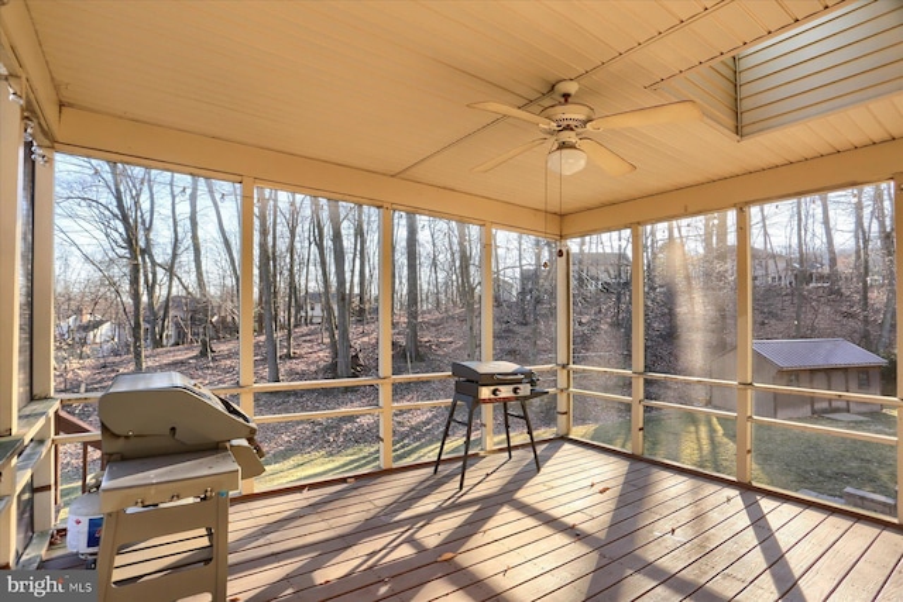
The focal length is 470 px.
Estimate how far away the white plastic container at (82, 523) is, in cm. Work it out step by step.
Edges: (86, 493), (82, 555)
Real span ≈ 31.9 cm
Span in the image = sqrt((86 - 82)^2 + (555 - 493)^2) = 62 px
Depth = focal length * real span / span in the image = 470 * 31.9 / 62 = 241.8 cm
